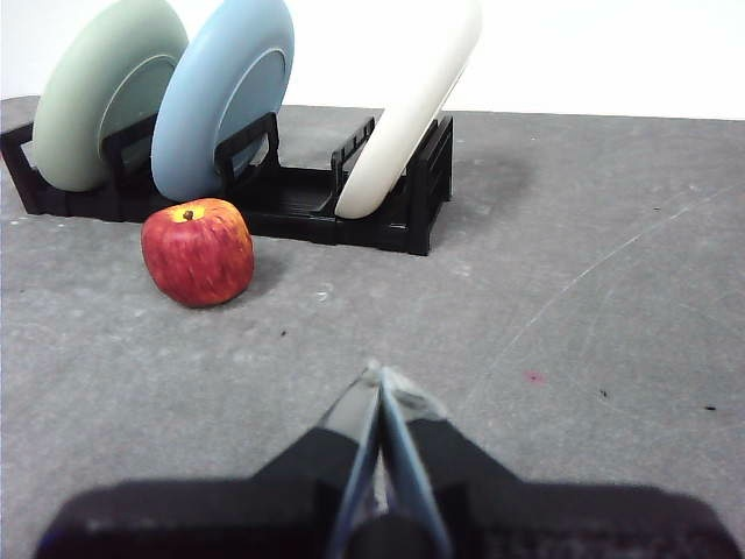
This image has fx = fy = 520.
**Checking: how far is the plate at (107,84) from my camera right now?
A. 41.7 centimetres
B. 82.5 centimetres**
A

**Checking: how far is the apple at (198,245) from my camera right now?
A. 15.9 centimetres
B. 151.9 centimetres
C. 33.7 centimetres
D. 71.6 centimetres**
C

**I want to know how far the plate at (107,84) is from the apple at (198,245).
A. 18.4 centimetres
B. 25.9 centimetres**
A

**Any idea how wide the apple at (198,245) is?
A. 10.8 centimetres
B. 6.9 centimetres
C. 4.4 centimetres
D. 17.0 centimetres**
B

